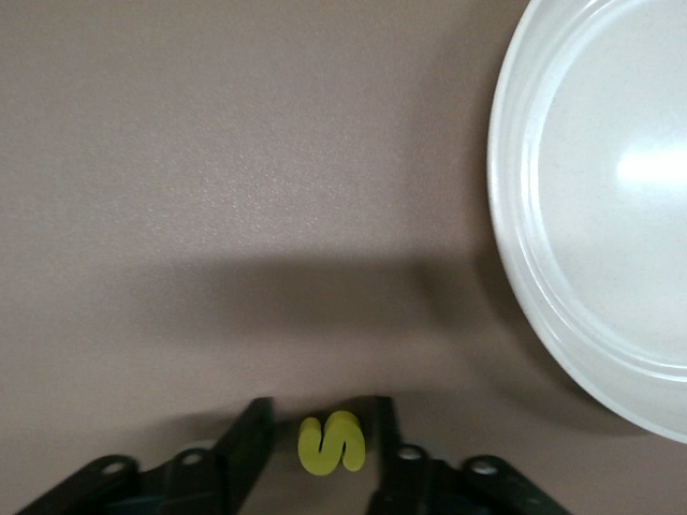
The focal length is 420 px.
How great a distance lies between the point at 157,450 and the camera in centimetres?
15.0

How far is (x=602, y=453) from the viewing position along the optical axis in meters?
0.167

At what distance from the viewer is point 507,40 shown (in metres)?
0.155

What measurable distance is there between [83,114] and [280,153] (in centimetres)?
6.9

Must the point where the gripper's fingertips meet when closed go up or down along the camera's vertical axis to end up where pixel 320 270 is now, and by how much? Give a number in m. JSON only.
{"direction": "up", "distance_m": 0.059}

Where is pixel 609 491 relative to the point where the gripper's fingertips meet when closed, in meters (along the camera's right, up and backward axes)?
(0.117, -0.032, -0.004)

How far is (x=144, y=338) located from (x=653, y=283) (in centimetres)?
19.5

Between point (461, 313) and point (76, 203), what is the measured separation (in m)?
0.144

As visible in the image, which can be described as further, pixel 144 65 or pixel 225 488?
pixel 144 65

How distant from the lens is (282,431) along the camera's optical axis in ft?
0.507

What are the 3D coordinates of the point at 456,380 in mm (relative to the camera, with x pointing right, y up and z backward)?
(42, -46, -160)

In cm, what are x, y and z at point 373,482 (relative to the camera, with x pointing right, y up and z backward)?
(1.0, -8.5, -15.9)

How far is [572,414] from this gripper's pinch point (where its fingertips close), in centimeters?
10.1

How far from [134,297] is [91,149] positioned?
0.054 metres

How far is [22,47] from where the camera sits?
140 millimetres

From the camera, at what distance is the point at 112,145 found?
0.473 feet

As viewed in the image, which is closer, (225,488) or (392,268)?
(225,488)

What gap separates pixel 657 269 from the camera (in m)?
0.163

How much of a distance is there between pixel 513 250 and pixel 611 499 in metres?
0.118

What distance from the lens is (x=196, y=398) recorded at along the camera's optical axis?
0.495ft

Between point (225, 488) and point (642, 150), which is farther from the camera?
point (642, 150)

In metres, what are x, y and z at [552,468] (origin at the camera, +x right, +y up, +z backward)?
(0.082, -0.083, -0.165)

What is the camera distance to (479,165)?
0.157 m

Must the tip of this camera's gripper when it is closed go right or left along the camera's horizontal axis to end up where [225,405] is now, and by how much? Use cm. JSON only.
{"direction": "left", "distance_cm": 3.4}

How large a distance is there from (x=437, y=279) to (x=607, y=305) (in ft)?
0.223
